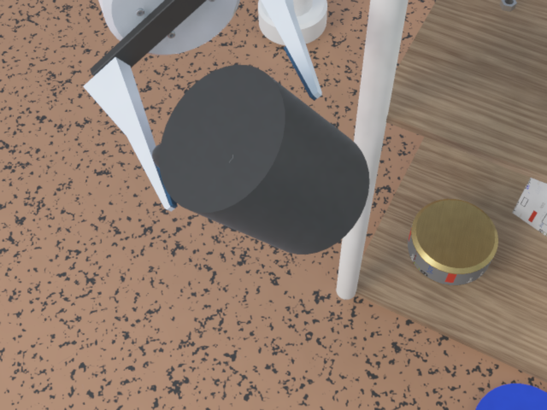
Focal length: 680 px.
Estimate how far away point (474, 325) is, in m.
0.662
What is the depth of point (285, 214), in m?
0.301
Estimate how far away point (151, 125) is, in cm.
81.0
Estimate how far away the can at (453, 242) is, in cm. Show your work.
Real size ≈ 8.2 cm
Edge pixels: (411, 228), (493, 255)
Size in the image = √((493 − 411)² + (255 − 228)²) = 86 px
Distance from the camera = focal length × real size ÷ size in the image = 680 × 8.2 ÷ 86 = 64.8 cm
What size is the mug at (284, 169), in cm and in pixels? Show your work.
Real size ≈ 10.2 cm
Edge pixels: (172, 113), (363, 209)
Size in the image = √((363 − 172)² + (209 − 113)²) = 214 px
